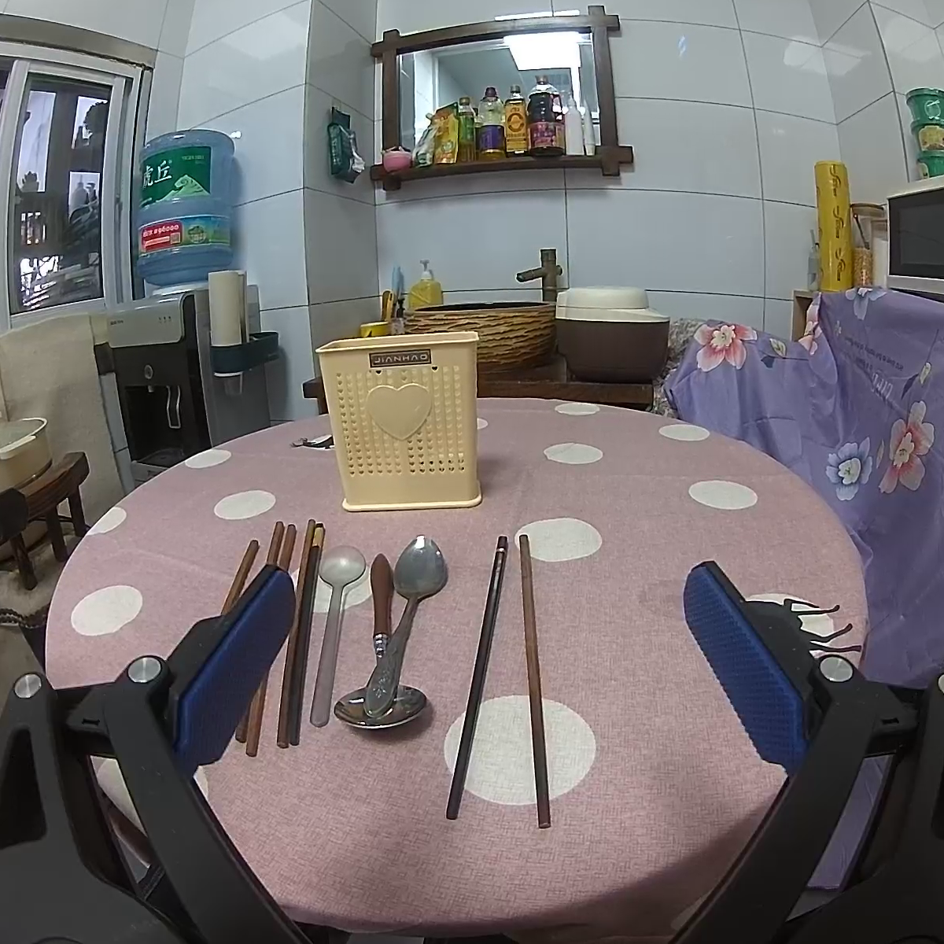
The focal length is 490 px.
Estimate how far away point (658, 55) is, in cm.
107.0
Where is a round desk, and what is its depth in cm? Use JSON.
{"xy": [643, 827], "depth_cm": 14.4}
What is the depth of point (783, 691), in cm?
6.0
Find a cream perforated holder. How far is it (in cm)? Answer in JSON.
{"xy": [408, 423], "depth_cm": 42.7}
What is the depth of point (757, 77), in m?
1.01
